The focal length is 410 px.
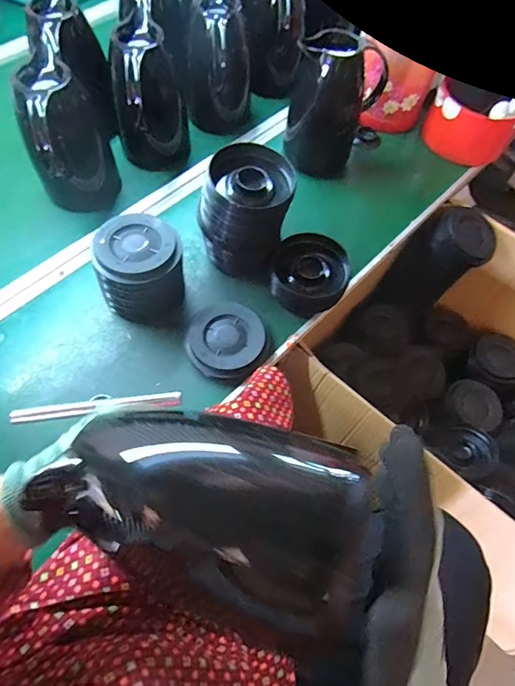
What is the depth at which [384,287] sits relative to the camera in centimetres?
93.4

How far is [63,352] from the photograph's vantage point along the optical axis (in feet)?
1.96

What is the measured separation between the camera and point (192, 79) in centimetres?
75.5

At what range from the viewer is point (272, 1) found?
76.3 cm

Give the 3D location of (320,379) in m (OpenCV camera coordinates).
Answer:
(0.101, 0.058, 0.655)

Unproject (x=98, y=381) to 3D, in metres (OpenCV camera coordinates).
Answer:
(-0.227, 0.056, 0.587)

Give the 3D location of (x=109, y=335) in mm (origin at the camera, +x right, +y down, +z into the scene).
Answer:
(-223, -12, 617)

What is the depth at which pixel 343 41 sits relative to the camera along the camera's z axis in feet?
2.07

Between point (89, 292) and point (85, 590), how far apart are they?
414 millimetres

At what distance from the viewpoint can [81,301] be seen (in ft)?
2.06

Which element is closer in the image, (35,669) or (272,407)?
(35,669)

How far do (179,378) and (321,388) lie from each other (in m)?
0.23

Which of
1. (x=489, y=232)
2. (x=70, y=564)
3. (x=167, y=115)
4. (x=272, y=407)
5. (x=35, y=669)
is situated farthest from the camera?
(x=489, y=232)

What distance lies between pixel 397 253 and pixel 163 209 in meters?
0.52

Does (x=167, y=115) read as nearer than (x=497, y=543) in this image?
No

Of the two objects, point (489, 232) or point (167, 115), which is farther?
point (489, 232)

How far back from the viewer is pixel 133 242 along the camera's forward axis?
0.58 metres

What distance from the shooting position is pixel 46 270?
0.65 meters

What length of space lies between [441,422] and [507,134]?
573mm

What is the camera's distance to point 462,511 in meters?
0.60

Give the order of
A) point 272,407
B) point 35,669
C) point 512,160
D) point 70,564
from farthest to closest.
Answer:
point 512,160 > point 272,407 > point 70,564 > point 35,669

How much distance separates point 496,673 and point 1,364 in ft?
4.73

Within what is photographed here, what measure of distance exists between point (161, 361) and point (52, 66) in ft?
1.50
